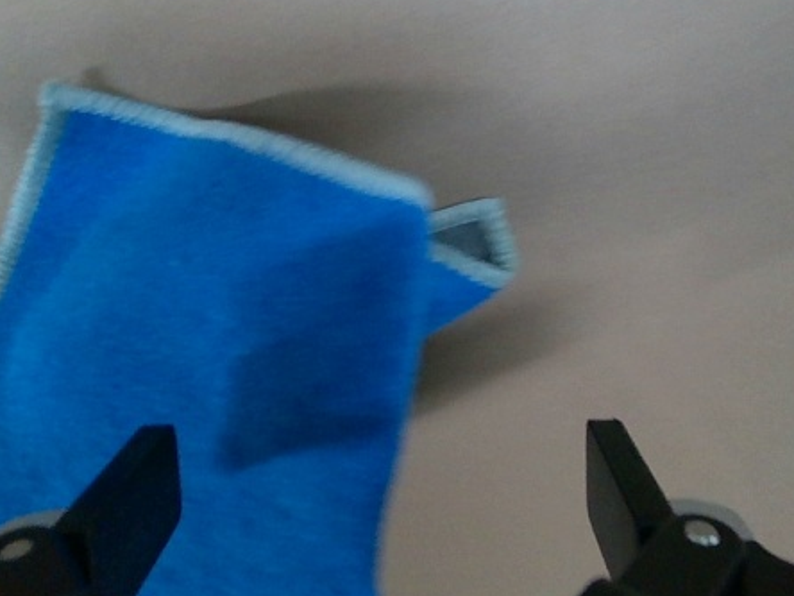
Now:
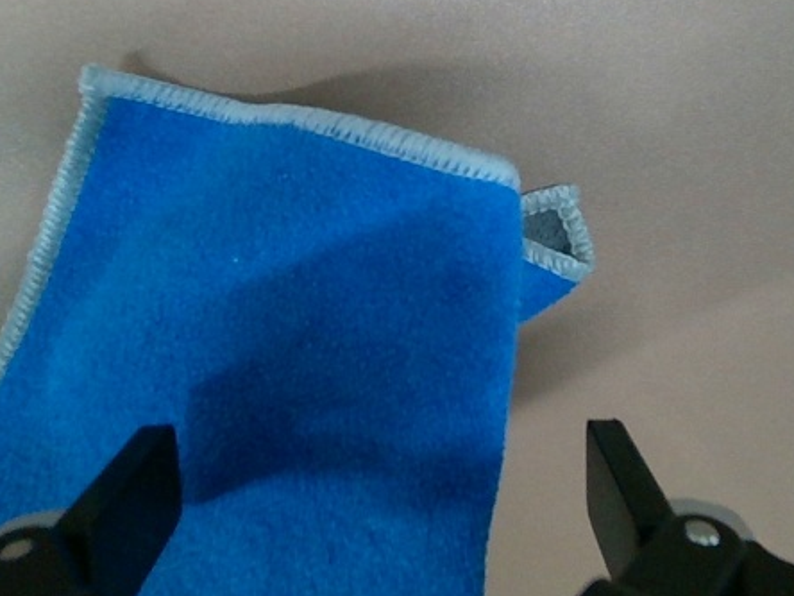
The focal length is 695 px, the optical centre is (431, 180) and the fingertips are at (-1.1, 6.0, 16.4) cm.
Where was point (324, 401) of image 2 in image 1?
[247, 392]
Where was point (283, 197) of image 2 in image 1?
[218, 207]
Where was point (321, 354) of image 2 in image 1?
[245, 350]
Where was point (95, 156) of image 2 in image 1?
[55, 163]
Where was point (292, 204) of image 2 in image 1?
[226, 214]
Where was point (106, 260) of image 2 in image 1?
[63, 258]
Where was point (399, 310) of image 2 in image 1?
[315, 313]
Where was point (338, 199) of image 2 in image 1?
[267, 211]
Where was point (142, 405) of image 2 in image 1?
[89, 391]
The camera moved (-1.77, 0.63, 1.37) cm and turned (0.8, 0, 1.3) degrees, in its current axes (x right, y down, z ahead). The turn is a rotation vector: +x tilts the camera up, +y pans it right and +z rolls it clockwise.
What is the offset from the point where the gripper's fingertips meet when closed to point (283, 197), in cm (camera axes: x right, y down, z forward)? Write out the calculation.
Match in image 1: (218, 207)
Lens distortion: small
Without the rotation = (218, 207) rotated by (-0.8, 0, -1.3) degrees = (219, 222)
Parallax in x = 219 − 283 = -64 px
Pixels from centre = 219 − 431 = -212 px
Depth = (focal length × move right − pixels from centre × move ahead) ÷ parallax = (695 × (-1.77) − (-212) × 1.37) ÷ (-64) = (-1230.15 − (-290.44)) ÷ (-64) = -939.71 ÷ (-64) = 14.7 cm
Right of the camera = (x − centre x) × depth ÷ focal length = (283 − 431) × 14.7 ÷ 695 = -3.1 cm
Down from the camera = (y − centre y) × depth ÷ focal length = (197 − 180) × 14.7 ÷ 695 = 0.4 cm
Offset = (right, down, depth) − fingertips = (-3.1, 0.4, 14.7) − (-1.1, 6.0, 16.4) = (-2.0, -5.6, -1.7) cm
Between the fingers? no
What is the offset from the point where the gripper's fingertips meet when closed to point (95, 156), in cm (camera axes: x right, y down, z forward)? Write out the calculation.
Match in image 1: (55, 163)
Lens distortion: small
Without the rotation = (55, 163) rotated by (-0.8, 0, -1.3) degrees = (55, 181)
Parallax in x = 55 − 95 = -40 px
Pixels from centre = 55 − 431 = -376 px
Depth = (focal length × move right − pixels from centre × move ahead) ÷ parallax = (695 × (-1.77) − (-376) × 1.37) ÷ (-40) = (-1230.15 − (-515.12)) ÷ (-40) = -715.03 ÷ (-40) = 17.9 cm
Right of the camera = (x − centre x) × depth ÷ focal length = (95 − 431) × 17.9 ÷ 695 = -8.7 cm
Down from the camera = (y − centre y) × depth ÷ focal length = (156 − 180) × 17.9 ÷ 695 = -0.6 cm
Offset = (right, down, depth) − fingertips = (-8.7, -0.6, 17.9) − (-1.1, 6.0, 16.4) = (-7.6, -6.6, 1.5) cm
Between the fingers? no
